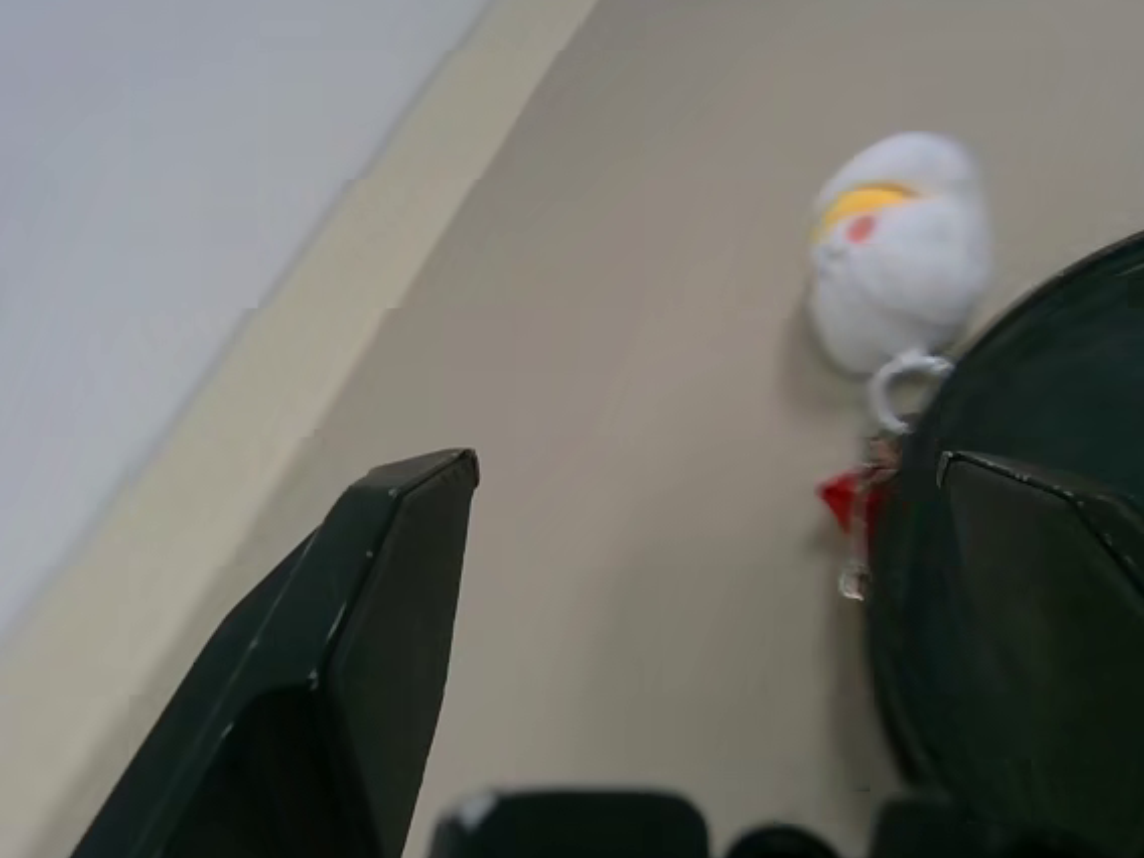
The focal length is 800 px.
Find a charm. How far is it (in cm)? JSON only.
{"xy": [899, 256], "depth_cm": 21.5}
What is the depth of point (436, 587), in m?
0.086
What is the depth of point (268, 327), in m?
0.459
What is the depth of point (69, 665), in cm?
36.5
